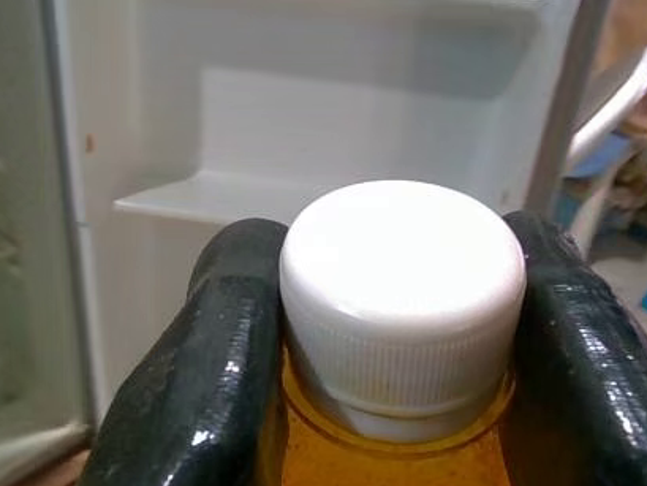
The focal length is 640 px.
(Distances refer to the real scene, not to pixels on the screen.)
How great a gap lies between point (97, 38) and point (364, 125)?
0.711 feet

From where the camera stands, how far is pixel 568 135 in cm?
44.3

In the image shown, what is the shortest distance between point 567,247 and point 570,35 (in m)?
0.367

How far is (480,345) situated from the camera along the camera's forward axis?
0.067 m

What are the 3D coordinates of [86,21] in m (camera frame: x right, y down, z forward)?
(-0.172, -0.160, 0.456)

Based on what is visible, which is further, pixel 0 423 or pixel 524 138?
pixel 0 423

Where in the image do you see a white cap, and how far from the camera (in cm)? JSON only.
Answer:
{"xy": [402, 287], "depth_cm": 6.7}

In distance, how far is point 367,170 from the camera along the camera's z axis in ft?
1.778

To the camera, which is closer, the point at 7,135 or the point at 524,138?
the point at 524,138

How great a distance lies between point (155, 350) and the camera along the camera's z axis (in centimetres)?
6.7

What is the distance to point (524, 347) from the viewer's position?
0.074 meters

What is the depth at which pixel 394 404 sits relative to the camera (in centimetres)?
6.9

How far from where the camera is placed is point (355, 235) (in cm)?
7.4

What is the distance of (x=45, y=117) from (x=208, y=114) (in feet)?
0.544

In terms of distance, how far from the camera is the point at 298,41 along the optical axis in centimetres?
49.7

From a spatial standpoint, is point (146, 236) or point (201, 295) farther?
point (146, 236)

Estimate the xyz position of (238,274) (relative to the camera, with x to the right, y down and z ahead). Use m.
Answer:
(-0.010, 0.004, 0.074)

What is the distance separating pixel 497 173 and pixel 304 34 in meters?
0.186
